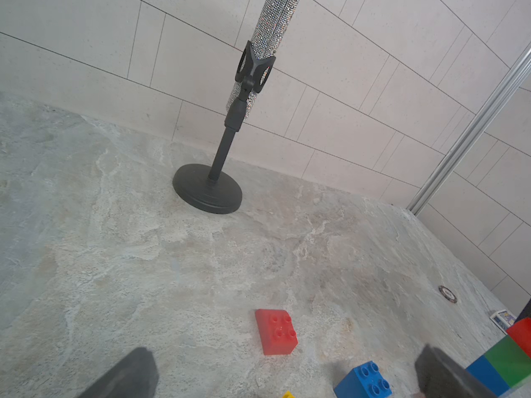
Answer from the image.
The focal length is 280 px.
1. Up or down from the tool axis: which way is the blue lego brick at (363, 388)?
down
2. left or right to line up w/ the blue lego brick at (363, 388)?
right
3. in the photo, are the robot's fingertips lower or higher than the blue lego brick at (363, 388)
higher
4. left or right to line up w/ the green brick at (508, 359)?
right
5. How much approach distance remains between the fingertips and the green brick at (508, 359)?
132 millimetres
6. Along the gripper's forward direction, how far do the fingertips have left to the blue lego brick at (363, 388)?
91 millimetres
